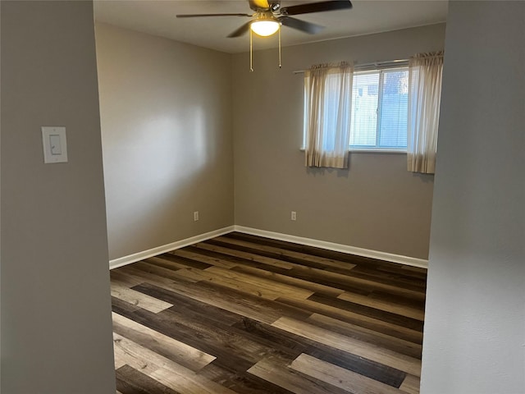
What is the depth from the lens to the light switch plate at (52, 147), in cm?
122.2
